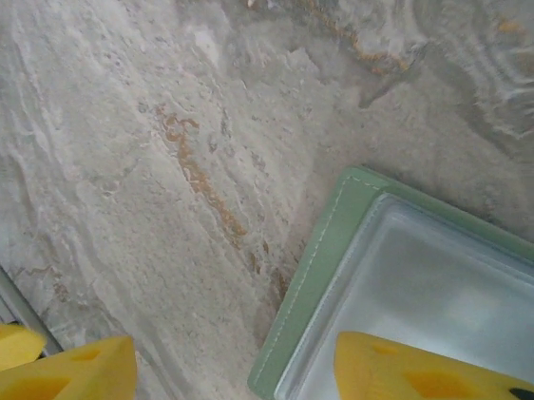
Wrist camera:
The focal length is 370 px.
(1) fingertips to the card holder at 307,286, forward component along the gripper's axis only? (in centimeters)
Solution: 3.5 cm.
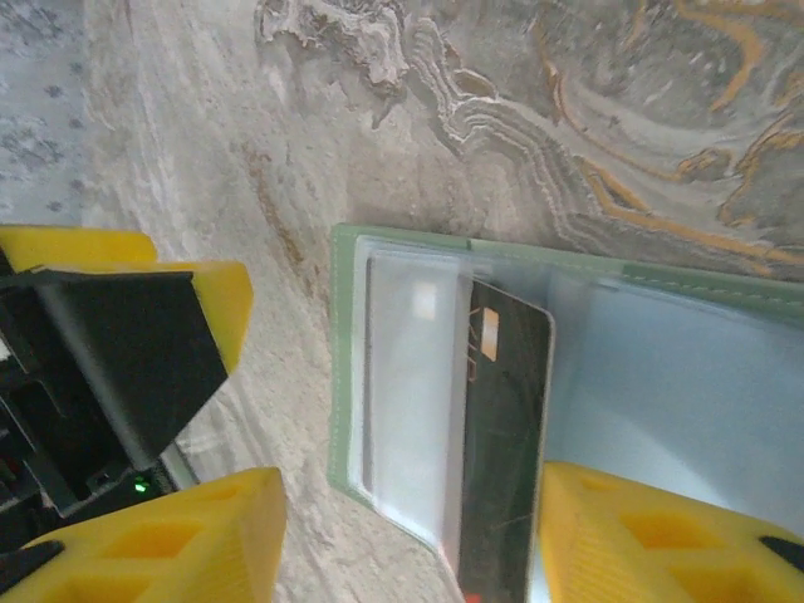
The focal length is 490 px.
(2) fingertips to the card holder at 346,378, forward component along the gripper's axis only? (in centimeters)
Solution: 9.3 cm.
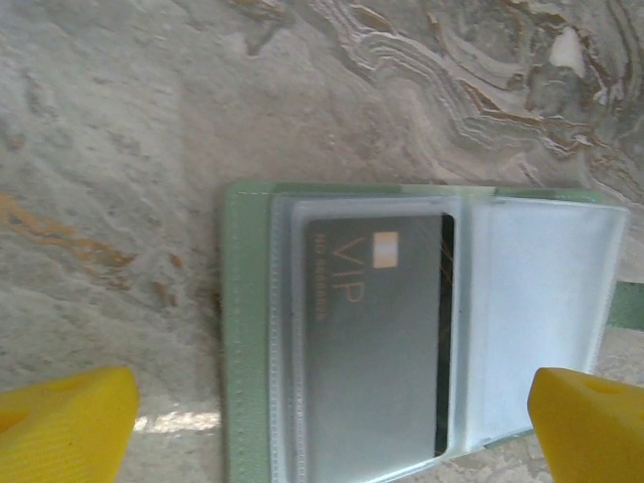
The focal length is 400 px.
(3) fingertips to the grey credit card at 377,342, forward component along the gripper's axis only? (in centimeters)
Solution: 3.1 cm.
